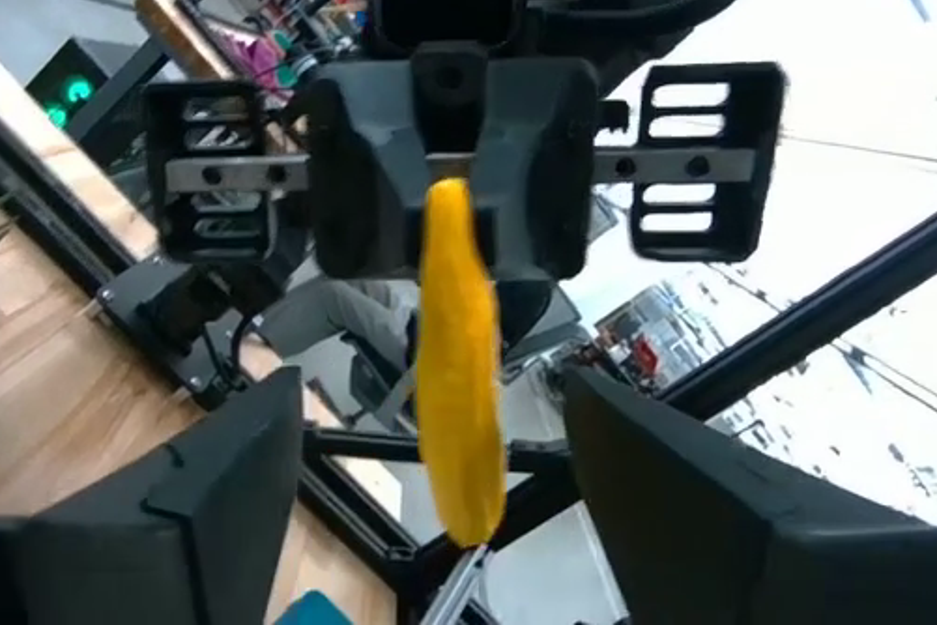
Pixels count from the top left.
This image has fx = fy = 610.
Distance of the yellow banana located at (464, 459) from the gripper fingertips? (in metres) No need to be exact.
0.01m
